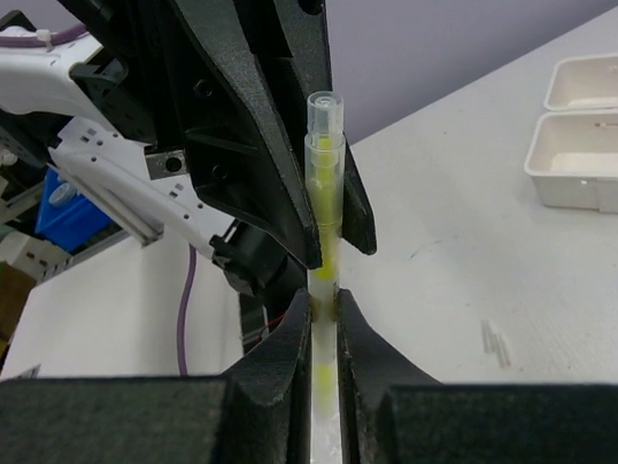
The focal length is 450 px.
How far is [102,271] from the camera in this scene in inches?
32.95

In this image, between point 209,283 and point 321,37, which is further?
point 209,283

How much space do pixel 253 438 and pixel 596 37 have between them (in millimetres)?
775

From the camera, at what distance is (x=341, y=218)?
0.119 meters

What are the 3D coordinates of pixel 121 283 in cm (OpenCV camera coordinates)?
(-32.2, 8.8, 78.8)

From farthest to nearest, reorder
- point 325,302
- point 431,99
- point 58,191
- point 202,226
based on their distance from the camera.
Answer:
1. point 58,191
2. point 431,99
3. point 202,226
4. point 325,302

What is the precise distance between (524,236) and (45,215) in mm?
1007

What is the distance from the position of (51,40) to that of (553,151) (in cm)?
51.1

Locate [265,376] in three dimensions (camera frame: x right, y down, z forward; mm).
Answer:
(-8, 25, 80)

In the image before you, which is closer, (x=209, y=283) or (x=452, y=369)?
(x=452, y=369)

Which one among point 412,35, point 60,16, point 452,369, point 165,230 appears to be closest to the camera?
point 452,369

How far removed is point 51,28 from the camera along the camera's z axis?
60.7 cm

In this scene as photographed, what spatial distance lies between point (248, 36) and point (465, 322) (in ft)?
1.291

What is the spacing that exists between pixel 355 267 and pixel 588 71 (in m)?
0.371

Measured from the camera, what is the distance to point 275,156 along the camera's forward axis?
11.7 cm

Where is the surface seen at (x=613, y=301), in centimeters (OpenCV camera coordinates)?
(28.3, 6.4, 40.1)

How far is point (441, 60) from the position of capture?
0.707m

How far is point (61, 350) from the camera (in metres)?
0.750

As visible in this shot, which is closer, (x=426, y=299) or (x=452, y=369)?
(x=452, y=369)

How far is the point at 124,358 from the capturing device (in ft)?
2.185

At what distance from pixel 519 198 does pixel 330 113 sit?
476mm

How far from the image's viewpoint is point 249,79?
12.3cm

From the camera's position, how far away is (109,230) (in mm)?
1048
